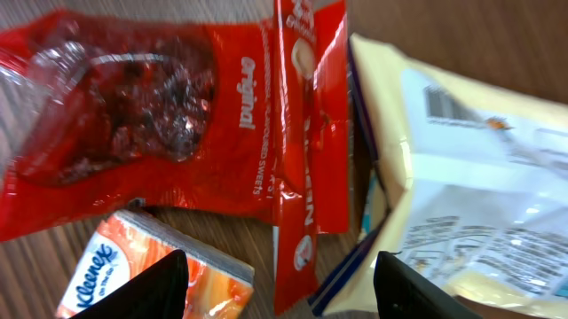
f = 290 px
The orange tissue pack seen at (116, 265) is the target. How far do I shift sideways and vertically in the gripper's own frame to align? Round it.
Left: 3 in; down: 1 in
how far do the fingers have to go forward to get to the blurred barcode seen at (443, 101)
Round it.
2 in
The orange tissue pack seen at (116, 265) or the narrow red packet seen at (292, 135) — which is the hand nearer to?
The narrow red packet
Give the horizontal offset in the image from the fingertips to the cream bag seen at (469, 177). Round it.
Right: 3 in
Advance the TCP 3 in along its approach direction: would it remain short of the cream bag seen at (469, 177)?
No
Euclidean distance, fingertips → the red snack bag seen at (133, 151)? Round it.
3 in
